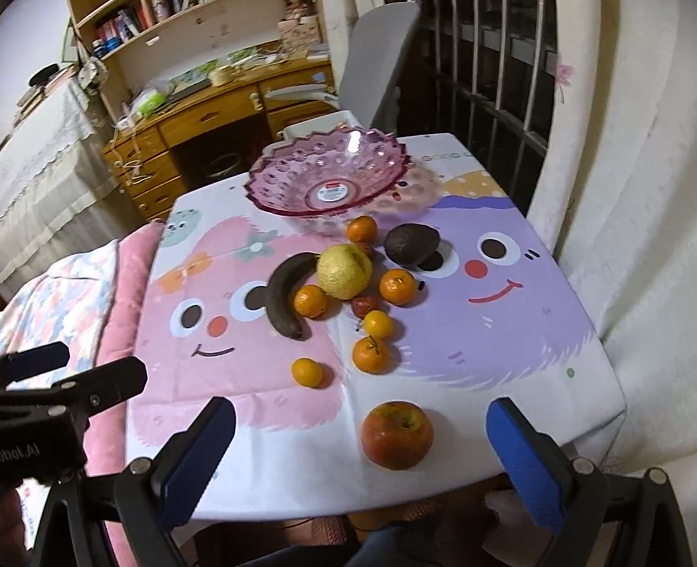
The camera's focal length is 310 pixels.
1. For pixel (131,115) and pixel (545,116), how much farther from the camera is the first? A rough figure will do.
around 659 millimeters
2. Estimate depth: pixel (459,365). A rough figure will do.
around 321 millimeters
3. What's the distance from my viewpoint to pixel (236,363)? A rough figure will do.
around 365 millimeters
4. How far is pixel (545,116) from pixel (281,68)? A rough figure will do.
around 1100 millimeters
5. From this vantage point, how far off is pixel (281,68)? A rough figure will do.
around 1087 millimeters
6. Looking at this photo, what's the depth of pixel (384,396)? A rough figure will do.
around 315 millimeters
